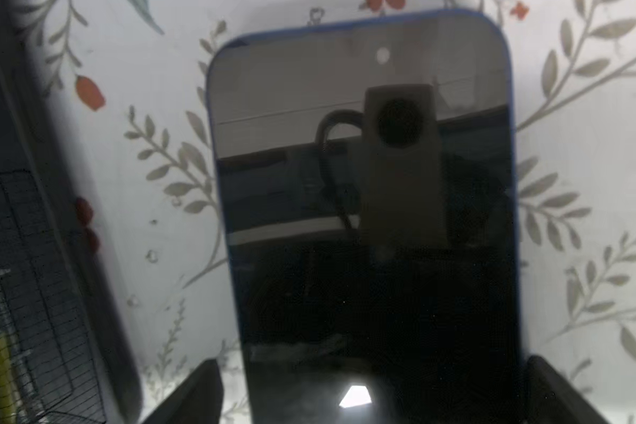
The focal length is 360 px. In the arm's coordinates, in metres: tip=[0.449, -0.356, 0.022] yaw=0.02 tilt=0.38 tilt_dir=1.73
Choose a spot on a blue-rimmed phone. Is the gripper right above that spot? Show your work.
Blue-rimmed phone: pixel (367, 213)
Spot straight below the gripper: (369, 376)
Offset right in the image ~ 0.000 m
Offset up in the image ~ 0.042 m
Image right, in the arm's axes = (cos(yaw), sin(yaw)) = (cos(0.02), sin(0.02)) = (1.000, 0.020)
Image up, in the arm's axes = (-sin(yaw), cos(yaw)) = (-0.020, 1.000)
Move = offset right * image right + offset up * image up = 0.000 * (1.000, 0.020) + 0.042 * (-0.020, 1.000) = (-0.001, 0.042) m
New position = tip + move = (0.449, -0.356) + (-0.001, 0.042) = (0.448, -0.314) m
Distance to move = sqrt((-0.001)**2 + 0.042**2) = 0.042 m
Lined up (within 0.02 m)? 0.042 >= 0.02, so no
